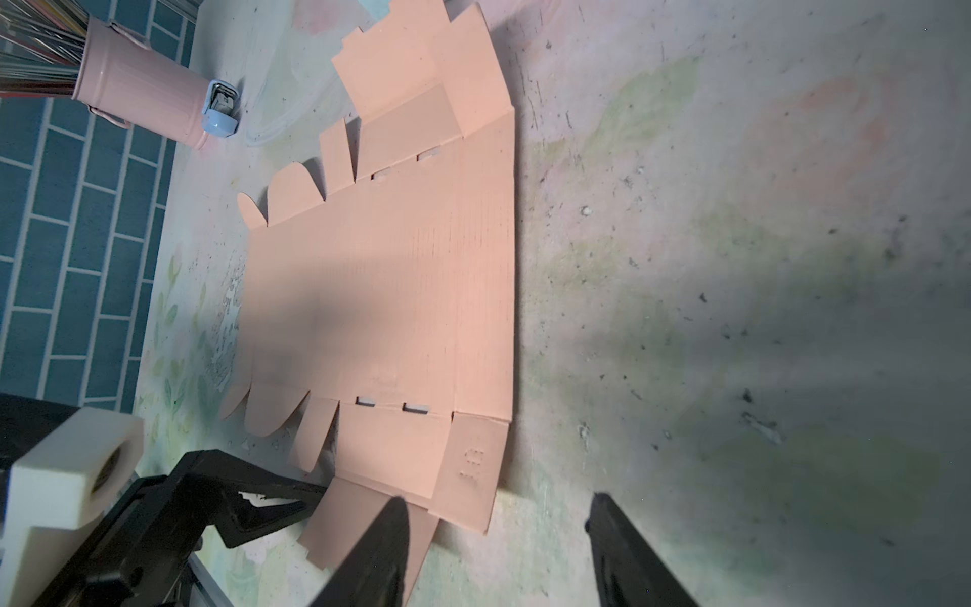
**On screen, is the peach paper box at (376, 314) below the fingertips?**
no

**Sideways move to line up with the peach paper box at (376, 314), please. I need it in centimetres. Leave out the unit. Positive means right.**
-7.5

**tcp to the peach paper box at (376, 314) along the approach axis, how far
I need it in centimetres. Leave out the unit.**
14.0

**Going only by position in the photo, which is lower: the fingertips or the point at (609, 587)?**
the point at (609, 587)

